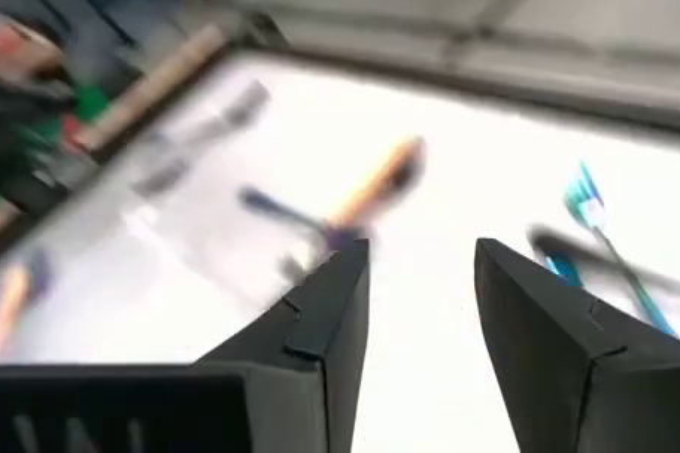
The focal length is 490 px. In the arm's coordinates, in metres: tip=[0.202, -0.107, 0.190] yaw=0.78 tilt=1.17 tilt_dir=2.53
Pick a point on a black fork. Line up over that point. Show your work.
Black fork: at (613, 271)
Going straight down, the gripper lands: below the image
Gap right in the image: about 0.057 m
Gap up in the image: about 0.111 m
Image right, in the arm's axes = (cos(yaw), sin(yaw)) = (cos(0.78), sin(0.78)) = (0.711, 0.703)
Image up, in the arm's axes = (-sin(yaw), cos(yaw)) = (-0.703, 0.711)
Move = gap right * image right + gap up * image up = 0.057 * (0.711, 0.703) + 0.111 * (-0.703, 0.711) = (-0.038, 0.119) m
Goal = tip + move = (0.202, -0.107) + (-0.038, 0.119) = (0.164, 0.012) m
Length of the move = sqrt((-0.038)^2 + 0.119^2) = 0.125 m
Lined up before moving (within 0.02 m)? 0.125 >= 0.02, so no
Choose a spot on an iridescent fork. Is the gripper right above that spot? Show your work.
Iridescent fork: at (591, 209)
Going straight down, the gripper lands: below the image
Gap right in the image: about 0.059 m
Gap up in the image: about 0.164 m
Image right, in the arm's axes = (cos(yaw), sin(yaw)) = (cos(0.78), sin(0.78)) = (0.711, 0.703)
Image up, in the arm's axes = (-sin(yaw), cos(yaw)) = (-0.703, 0.711)
Move = gap right * image right + gap up * image up = 0.059 * (0.711, 0.703) + 0.164 * (-0.703, 0.711) = (-0.073, 0.158) m
Goal = tip + move = (0.202, -0.107) + (-0.073, 0.158) = (0.129, 0.051) m
Length of the move = sqrt((-0.073)^2 + 0.158^2) = 0.174 m
Lined up (within 0.02 m)? 0.174 >= 0.02, so no
